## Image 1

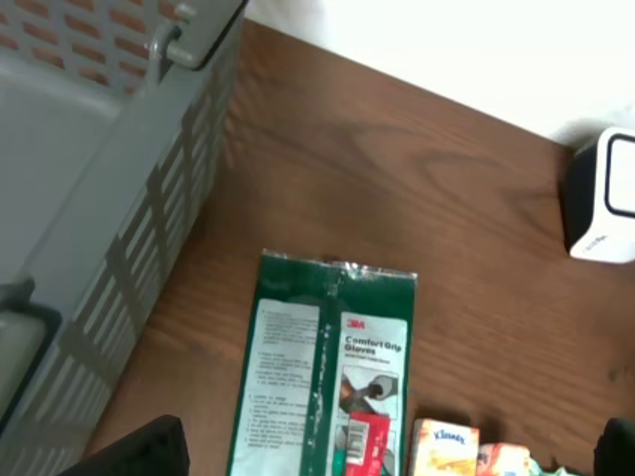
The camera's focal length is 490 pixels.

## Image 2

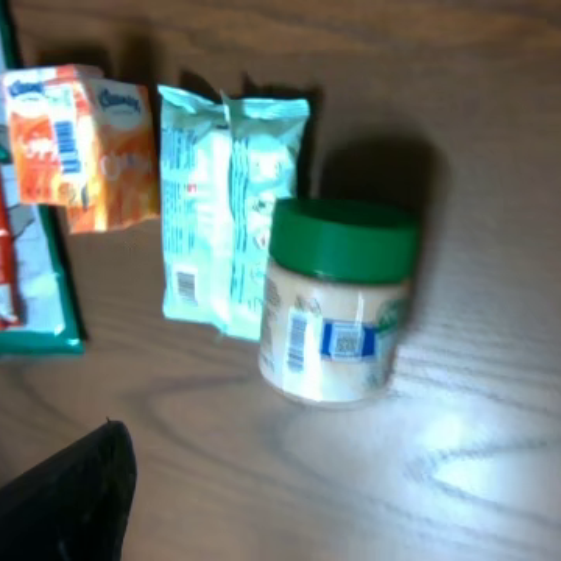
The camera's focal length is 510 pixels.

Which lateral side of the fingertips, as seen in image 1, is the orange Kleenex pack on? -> right
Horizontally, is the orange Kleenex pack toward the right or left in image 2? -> left
